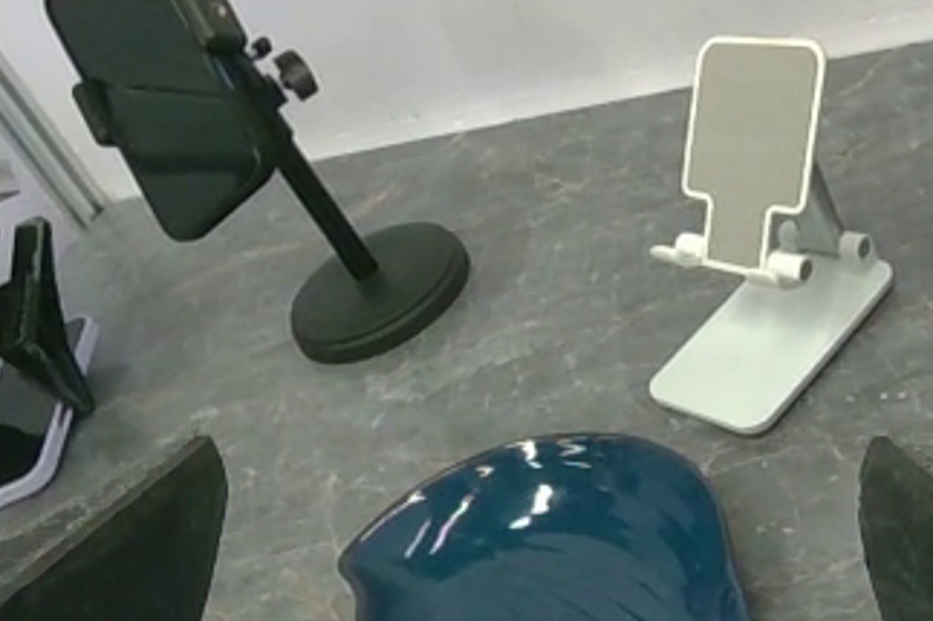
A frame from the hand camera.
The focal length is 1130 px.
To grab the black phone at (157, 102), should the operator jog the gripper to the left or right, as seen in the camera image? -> left
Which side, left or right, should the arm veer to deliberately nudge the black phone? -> left
